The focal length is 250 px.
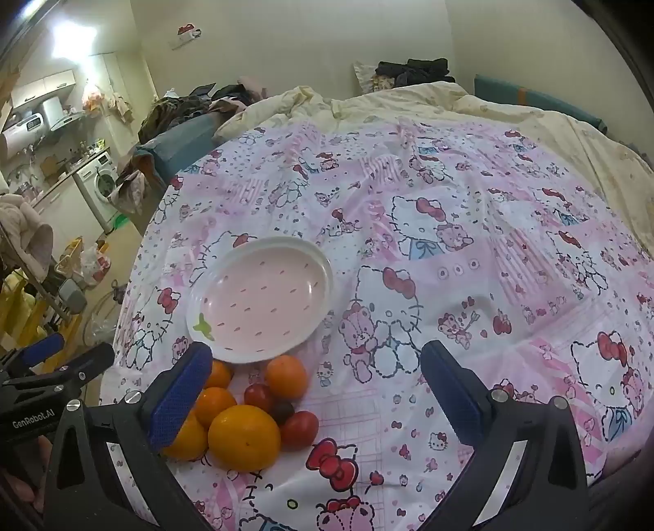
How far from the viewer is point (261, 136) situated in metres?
0.686

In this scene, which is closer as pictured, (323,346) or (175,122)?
(323,346)

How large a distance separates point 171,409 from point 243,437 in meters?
0.123

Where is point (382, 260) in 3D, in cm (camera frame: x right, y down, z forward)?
(8.2, -1.5, 31.0)

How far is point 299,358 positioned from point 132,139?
3394mm

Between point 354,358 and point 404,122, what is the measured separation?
0.666 metres

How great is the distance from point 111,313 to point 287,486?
150.1cm

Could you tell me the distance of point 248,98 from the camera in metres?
1.085

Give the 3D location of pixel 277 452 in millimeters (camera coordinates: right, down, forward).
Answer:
(-34, 152, 171)

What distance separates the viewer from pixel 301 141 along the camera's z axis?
1.992 ft

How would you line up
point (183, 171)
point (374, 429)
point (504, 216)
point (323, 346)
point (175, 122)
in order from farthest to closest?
point (175, 122)
point (183, 171)
point (504, 216)
point (323, 346)
point (374, 429)

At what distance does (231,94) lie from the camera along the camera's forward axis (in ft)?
3.328

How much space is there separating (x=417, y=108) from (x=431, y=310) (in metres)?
1.105

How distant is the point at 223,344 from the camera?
273mm

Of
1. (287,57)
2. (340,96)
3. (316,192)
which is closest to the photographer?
(316,192)

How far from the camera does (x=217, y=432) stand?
16.3 centimetres

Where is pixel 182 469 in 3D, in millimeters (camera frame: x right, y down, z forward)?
(-133, 195, 164)

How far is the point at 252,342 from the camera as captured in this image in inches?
10.96

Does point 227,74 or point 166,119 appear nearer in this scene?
point 166,119

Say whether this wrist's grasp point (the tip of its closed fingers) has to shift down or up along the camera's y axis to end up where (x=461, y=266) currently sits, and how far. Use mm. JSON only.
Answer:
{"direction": "up", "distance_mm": 44}

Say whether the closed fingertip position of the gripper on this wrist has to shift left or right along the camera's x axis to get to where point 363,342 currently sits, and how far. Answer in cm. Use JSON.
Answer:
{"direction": "right", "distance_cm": 4.6}

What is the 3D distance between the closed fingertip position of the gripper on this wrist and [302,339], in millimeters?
117

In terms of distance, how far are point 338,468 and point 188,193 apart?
1.907 ft

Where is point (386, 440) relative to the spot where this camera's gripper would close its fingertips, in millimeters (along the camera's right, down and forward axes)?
(54, 97, 34)

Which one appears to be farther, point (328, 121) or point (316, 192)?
point (328, 121)

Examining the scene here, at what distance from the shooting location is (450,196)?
0.376 m

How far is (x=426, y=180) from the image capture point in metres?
0.412
